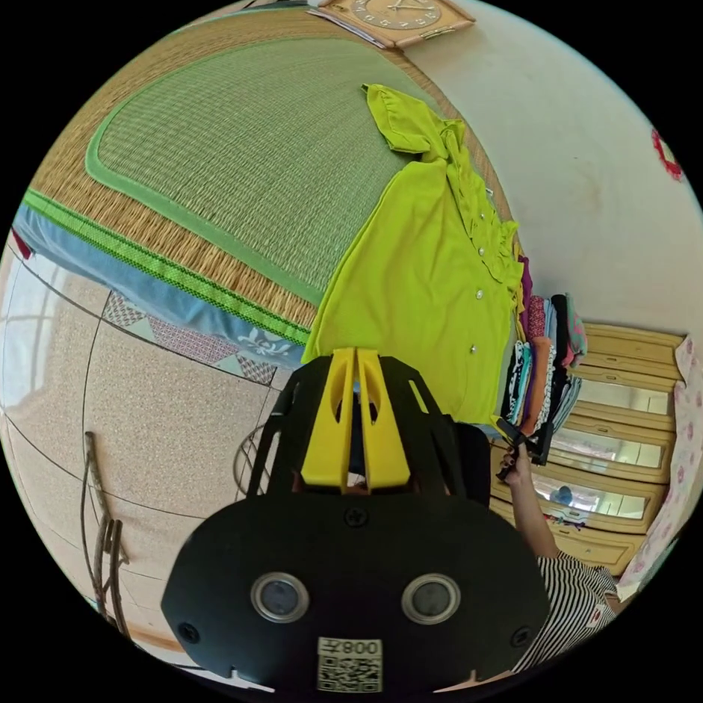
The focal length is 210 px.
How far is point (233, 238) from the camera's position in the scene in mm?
136

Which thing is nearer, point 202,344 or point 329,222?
point 329,222

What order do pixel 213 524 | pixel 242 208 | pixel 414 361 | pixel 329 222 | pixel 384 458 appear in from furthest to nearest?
pixel 414 361
pixel 329 222
pixel 242 208
pixel 384 458
pixel 213 524

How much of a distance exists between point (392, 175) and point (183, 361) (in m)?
0.703

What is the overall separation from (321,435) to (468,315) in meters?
0.412

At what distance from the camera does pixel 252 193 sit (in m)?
0.138

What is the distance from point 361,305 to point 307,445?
0.535ft

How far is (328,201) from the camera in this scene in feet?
0.603

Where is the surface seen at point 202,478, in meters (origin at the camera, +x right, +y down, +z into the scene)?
(-0.561, 0.465, 0.578)

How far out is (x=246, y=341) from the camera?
0.180 metres

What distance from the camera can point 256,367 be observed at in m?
0.682

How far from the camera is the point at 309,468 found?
0.062 m

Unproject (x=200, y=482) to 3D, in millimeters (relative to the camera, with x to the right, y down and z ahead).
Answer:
(-570, 482, 573)

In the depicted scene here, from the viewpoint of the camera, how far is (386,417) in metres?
0.080

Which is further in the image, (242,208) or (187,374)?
(187,374)

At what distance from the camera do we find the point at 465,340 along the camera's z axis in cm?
37.8

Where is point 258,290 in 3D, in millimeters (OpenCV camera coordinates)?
(-74, -49, 156)

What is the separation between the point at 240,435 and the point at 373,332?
0.697 meters

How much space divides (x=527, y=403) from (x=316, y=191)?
3.208ft

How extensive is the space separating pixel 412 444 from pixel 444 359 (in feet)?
0.961

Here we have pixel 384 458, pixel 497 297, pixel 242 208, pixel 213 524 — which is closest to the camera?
pixel 213 524

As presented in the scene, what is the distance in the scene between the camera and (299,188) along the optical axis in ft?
0.535
